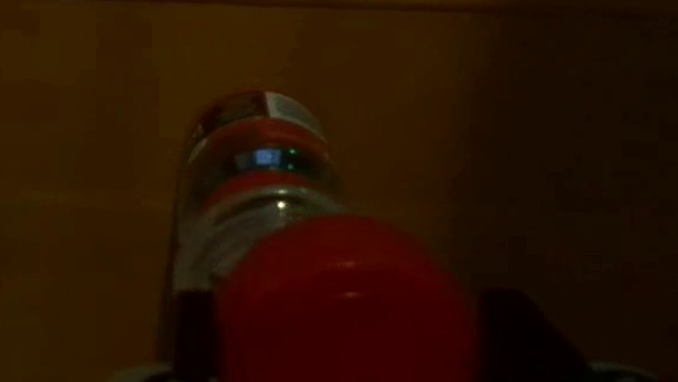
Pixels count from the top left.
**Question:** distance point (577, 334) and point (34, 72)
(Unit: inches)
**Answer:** about 9.5 in

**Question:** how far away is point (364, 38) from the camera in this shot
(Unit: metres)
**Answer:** about 0.314 m

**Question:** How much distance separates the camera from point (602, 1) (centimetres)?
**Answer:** about 32.2 cm

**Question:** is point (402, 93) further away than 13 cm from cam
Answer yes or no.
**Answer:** yes

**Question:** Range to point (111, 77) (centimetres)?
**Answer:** about 30.6 cm

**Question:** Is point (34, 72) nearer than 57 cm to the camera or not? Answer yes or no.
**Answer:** yes

